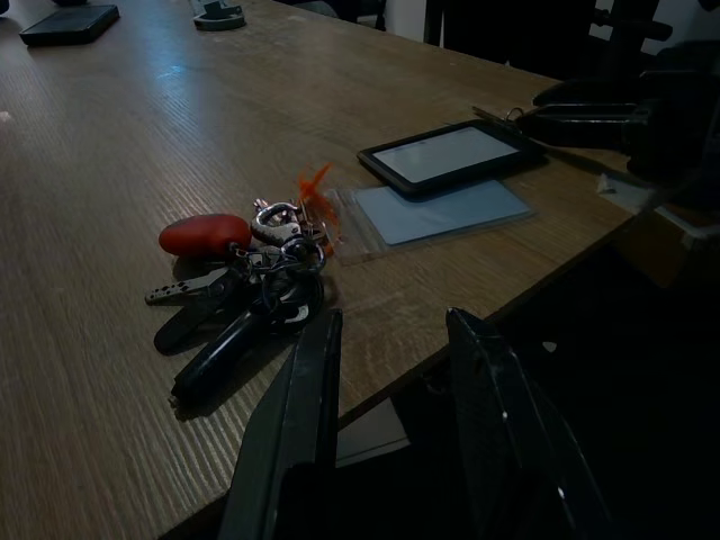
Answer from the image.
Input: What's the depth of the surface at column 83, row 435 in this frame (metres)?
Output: Roughly 0.154 metres.
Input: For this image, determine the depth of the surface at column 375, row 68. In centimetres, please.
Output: Roughly 45.4 centimetres.
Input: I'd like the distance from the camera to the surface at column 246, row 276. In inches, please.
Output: Roughly 7.6 inches.
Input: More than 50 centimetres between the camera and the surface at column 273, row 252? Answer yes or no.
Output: No.
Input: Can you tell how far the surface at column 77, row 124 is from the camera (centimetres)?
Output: Roughly 36.3 centimetres.
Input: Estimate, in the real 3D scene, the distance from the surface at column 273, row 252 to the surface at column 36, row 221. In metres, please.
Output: Roughly 0.158 metres.
